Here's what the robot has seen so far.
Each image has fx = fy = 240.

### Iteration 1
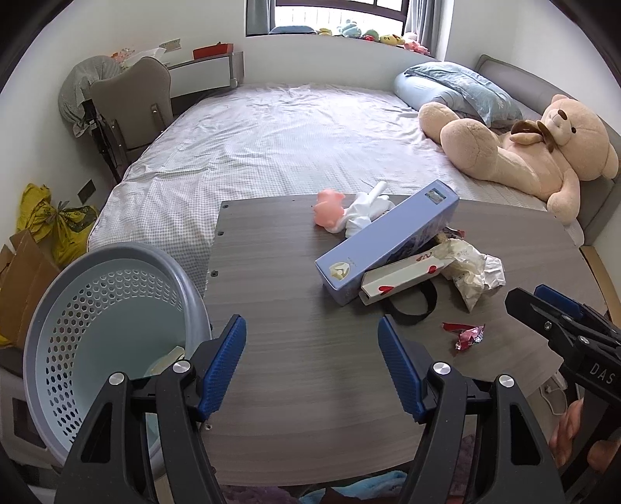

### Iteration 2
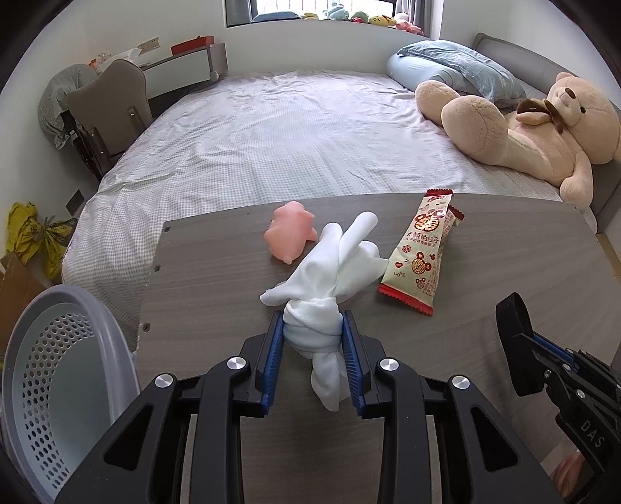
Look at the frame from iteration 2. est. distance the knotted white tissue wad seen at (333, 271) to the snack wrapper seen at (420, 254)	8.7 centimetres
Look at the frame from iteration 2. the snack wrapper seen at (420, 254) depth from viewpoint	16.4 centimetres
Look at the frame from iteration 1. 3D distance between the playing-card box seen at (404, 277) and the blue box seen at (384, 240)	3.5 centimetres
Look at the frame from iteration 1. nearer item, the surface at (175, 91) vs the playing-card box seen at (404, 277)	The playing-card box seen at (404, 277)
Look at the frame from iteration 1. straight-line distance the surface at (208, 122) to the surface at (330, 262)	88.4 centimetres
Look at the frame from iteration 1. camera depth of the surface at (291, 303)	21.2 centimetres
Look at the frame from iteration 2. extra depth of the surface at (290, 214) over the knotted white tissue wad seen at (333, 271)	6.1 centimetres
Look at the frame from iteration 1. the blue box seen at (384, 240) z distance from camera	18.5 centimetres
